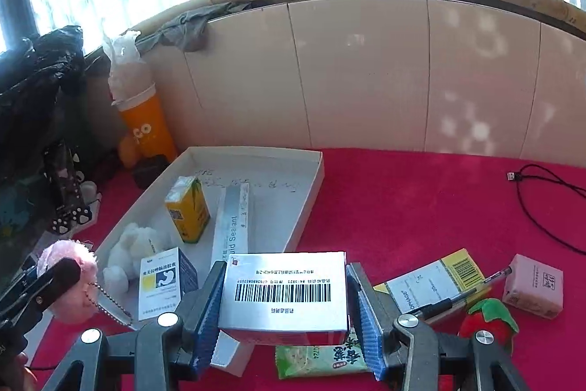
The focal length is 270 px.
- On a centred gripper, which side is a bumper pad against the pink plush at <75, 299> least needed, right or left?
- right
- When painting this scene from back to front, would the pink plush at <75, 299> be painted before the orange cup?
- no
- If you cut the picture in two and binned the half without the part of the blue-white medicine box at <164, 285>, which half, left or right, did you bin?
- right
- In a mirrored copy of the camera image, which side of the white plush at <130, 254> would the green packet at <320, 357> appear on: left or right?
- left
- Moving straight from the camera at a steady speed, which of the orange cup or the pink plush at <75, 299> would be reached later?
- the orange cup
- Compared with the spot now at the image centre, does the strawberry plush at <489, 316> slip out of the picture earlier or later when the camera turns right?
- later
